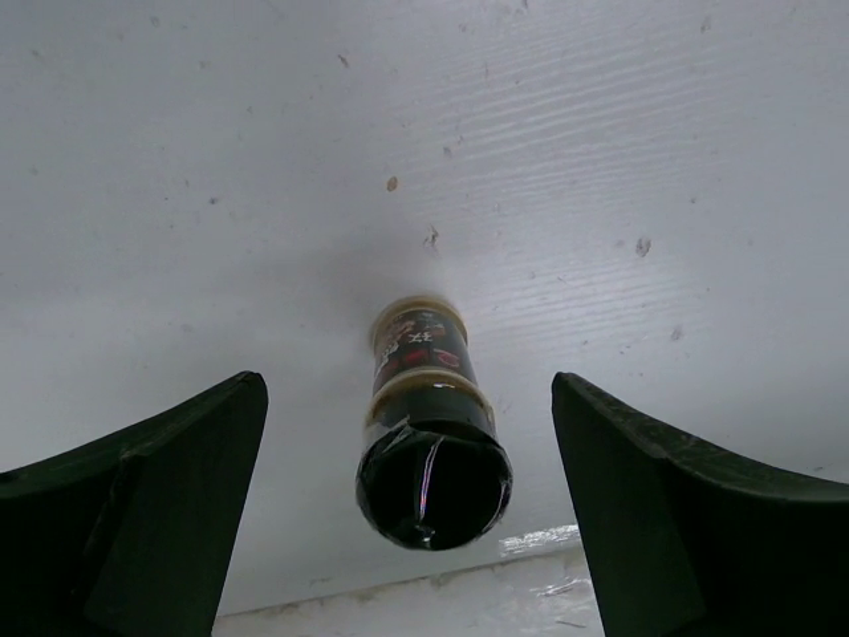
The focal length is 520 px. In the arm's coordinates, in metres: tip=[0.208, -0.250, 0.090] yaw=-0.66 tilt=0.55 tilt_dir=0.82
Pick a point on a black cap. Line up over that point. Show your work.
Black cap: at (433, 478)
Going straight down, the gripper lands at: (407, 382)
Offset right in the picture: about 0.005 m
Offset up in the picture: about -0.014 m
Picture right, in the arm's axes = (cos(yaw), sin(yaw)) = (cos(-0.66), sin(-0.66)) = (0.790, -0.613)
Picture up, in the arm's axes = (-sin(yaw), cos(yaw)) = (0.613, 0.790)
Move = offset right * picture right + offset up * picture up = 0.005 * (0.790, -0.613) + (-0.014) * (0.613, 0.790) = (-0.005, -0.014) m
New position = tip + move = (0.208, -0.250) + (-0.005, -0.014) = (0.203, -0.264) m
Distance to move = sqrt((-0.005)^2 + (-0.014)^2) = 0.015 m
Lined up before moving (within 0.02 m)? 0.015 < 0.02, so yes
